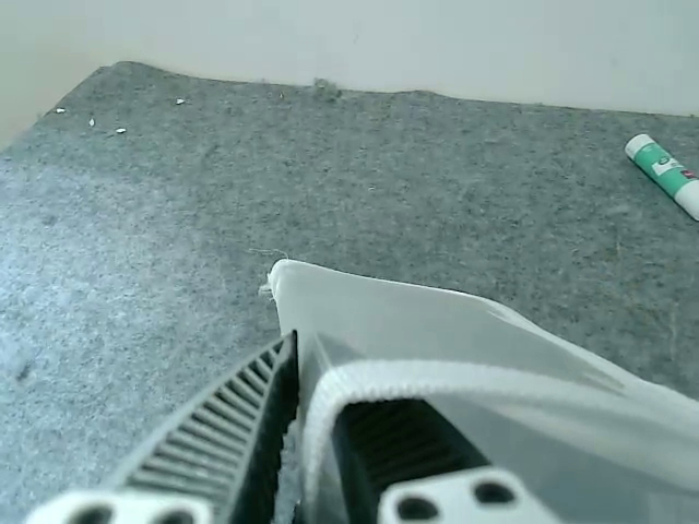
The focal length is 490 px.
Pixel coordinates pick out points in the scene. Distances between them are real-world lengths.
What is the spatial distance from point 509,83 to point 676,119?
0.490 ft

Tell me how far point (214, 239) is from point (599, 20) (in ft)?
1.159

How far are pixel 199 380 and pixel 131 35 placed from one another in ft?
1.368

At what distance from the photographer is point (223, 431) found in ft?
0.307

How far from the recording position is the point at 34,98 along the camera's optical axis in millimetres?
625

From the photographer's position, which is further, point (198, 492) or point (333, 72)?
point (333, 72)

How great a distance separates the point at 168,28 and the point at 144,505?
1.799ft

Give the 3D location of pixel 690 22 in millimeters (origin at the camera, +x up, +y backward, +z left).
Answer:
(191, -382, -267)

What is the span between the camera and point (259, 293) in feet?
1.128

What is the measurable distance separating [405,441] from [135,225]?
347 millimetres

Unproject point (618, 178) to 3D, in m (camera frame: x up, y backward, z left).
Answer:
(0.071, -0.398, -0.217)

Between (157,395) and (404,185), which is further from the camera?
(404,185)

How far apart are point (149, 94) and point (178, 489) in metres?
0.504

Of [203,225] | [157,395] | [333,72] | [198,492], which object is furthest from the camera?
[333,72]

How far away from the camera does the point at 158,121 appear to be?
1.545 ft

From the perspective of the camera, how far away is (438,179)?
405 millimetres

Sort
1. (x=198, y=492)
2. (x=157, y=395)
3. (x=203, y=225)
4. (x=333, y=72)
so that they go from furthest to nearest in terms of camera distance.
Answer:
(x=333, y=72) > (x=203, y=225) > (x=157, y=395) > (x=198, y=492)

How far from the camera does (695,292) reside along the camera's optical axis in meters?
0.330

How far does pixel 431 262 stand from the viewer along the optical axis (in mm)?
361

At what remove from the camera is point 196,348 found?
0.317 metres

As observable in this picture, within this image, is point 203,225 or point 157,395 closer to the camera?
point 157,395

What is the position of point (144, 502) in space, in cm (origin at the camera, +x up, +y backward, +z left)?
(-3.4, -7.1, 2.9)

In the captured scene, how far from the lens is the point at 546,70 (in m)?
0.439
